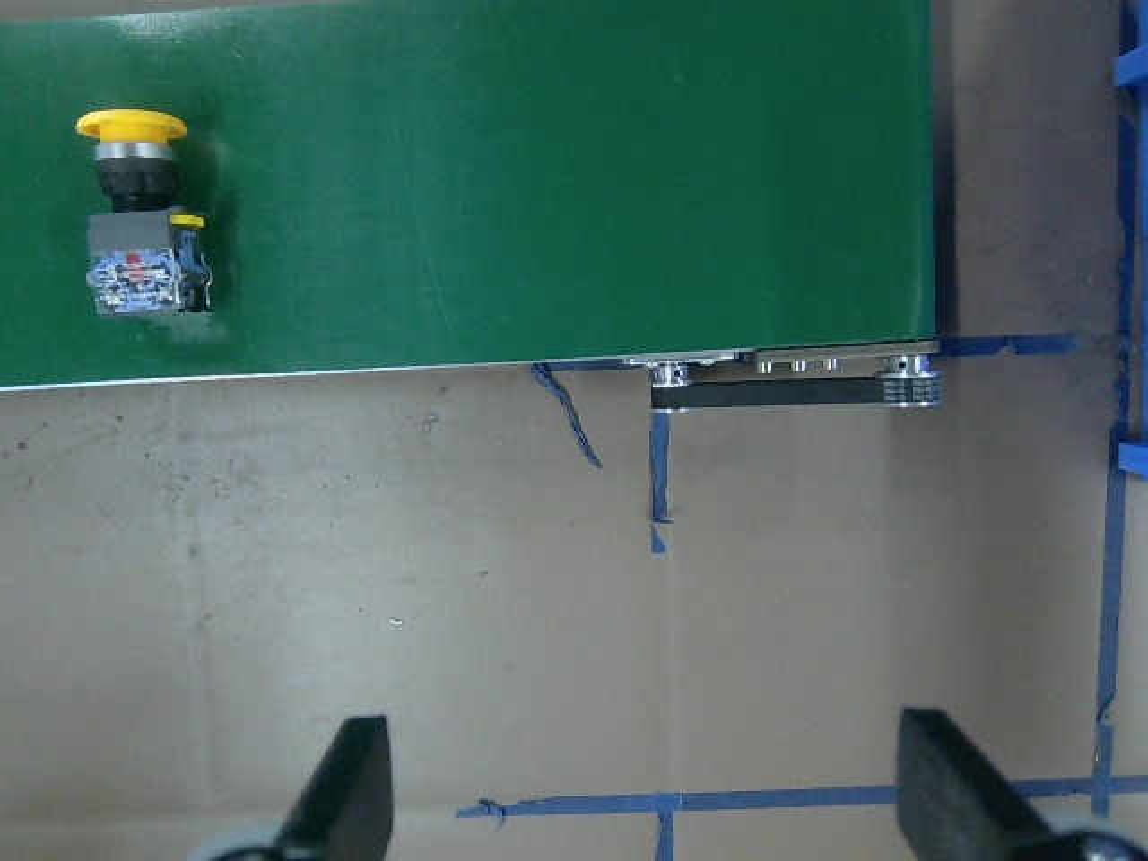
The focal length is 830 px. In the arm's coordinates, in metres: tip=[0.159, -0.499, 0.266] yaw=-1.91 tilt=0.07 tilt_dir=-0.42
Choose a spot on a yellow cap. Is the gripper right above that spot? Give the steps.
Yellow cap: at (117, 126)
Going straight down, the gripper lands at: (599, 520)
Offset right in the picture ≈ -0.191 m
Offset up in the picture ≈ 0.178 m
Picture right, in the arm's axes = (cos(yaw), sin(yaw)) = (cos(-1.91), sin(-1.91)) = (-0.333, -0.943)
Picture up, in the arm's axes = (-sin(yaw), cos(yaw)) = (0.943, -0.333)
Move = offset right · picture right + offset up · picture up = -0.191 · (-0.333, -0.943) + 0.178 · (0.943, -0.333) = (0.231, 0.121) m
Goal = tip + move = (0.159, -0.499) + (0.231, 0.121) = (0.390, -0.378) m
Distance to move = √(0.231² + 0.121²) = 0.261 m
Lined up (within 0.02 m)? 0.261 ≥ 0.02, so no
